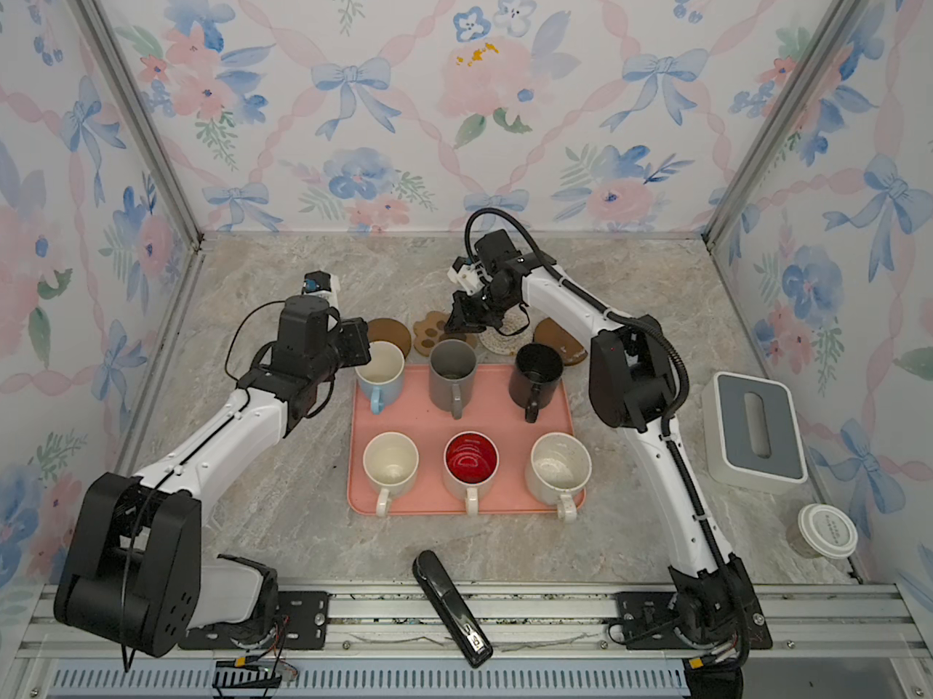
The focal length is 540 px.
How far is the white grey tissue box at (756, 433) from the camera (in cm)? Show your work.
Physical span ~ 19.3 cm
Opposite edges: (756, 376), (756, 490)
Span in the image = 490 - 376 = 114 px
Distance = focal length * physical span / span in the image = 540 * 19.3 / 114 = 91.4 cm
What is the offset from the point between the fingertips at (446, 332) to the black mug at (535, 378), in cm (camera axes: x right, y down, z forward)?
15.4, 7.5, -9.0
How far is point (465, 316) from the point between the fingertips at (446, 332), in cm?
10.9
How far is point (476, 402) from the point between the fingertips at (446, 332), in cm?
15.5
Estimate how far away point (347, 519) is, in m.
0.84
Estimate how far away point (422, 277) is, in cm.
115.7
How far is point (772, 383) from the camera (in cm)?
92.5
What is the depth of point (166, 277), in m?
1.17
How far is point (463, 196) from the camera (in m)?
1.20
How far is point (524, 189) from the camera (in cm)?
117.6
